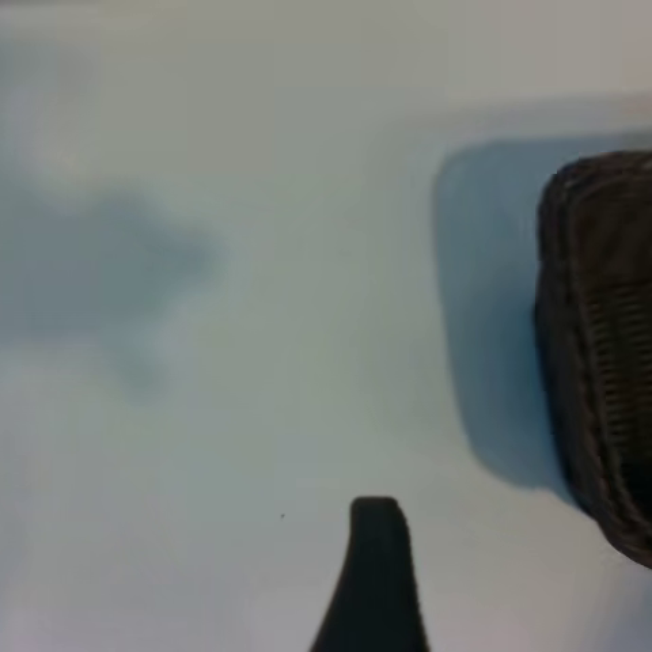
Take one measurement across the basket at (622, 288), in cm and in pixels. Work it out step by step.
Real size ≈ 20.9 cm
Edge pixels: (622, 152), (622, 552)
Size in the image = 552 − 152 = 400 px
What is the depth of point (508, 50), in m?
0.464
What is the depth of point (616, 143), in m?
0.460
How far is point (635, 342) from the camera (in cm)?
42.5
